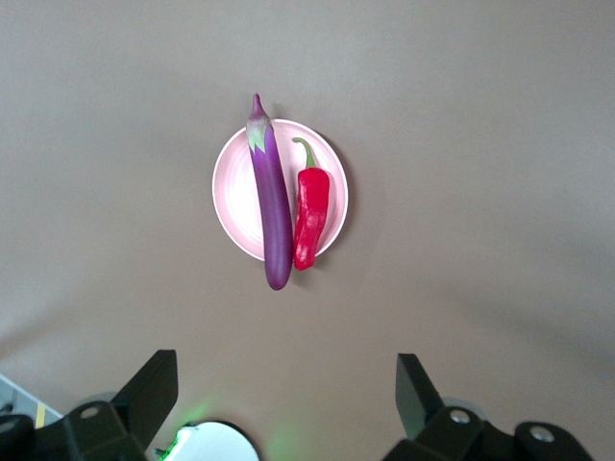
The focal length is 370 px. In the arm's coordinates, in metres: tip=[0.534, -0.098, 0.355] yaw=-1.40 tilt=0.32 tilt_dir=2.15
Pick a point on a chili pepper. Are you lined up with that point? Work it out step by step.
Chili pepper: pixel (312, 197)
Spot straight below the gripper: (381, 225)
Error right in the picture: about -0.082 m
Error up in the picture: about 0.041 m
Picture right, in the arm's axes = (cos(yaw), sin(yaw)) = (cos(-1.40), sin(-1.40)) = (0.170, -0.985)
Picture up, in the arm's axes = (-sin(yaw), cos(yaw)) = (0.985, 0.170)
Move = error right * picture right + error up * picture up = -0.082 * (0.170, -0.985) + 0.041 * (0.985, 0.170) = (0.026, 0.088) m
Goal = tip + move = (0.534, -0.098) + (0.026, 0.088) = (0.560, -0.010) m
Length of the move = sqrt(0.026^2 + 0.088^2) = 0.092 m
Lined up (within 0.02 m)? 0.092 >= 0.02, so no
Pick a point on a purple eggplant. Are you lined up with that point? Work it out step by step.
Purple eggplant: pixel (274, 204)
Spot straight below the gripper: (381, 225)
Error right in the picture: about -0.131 m
Error up in the picture: about 0.033 m
Picture right, in the arm's axes = (cos(yaw), sin(yaw)) = (cos(-1.40), sin(-1.40)) = (0.170, -0.985)
Picture up, in the arm's axes = (-sin(yaw), cos(yaw)) = (0.985, 0.170)
Move = error right * picture right + error up * picture up = -0.131 * (0.170, -0.985) + 0.033 * (0.985, 0.170) = (0.010, 0.135) m
Goal = tip + move = (0.534, -0.098) + (0.010, 0.135) = (0.544, 0.037) m
Length of the move = sqrt(0.010^2 + 0.135^2) = 0.135 m
Lined up (within 0.02 m)? 0.135 >= 0.02, so no
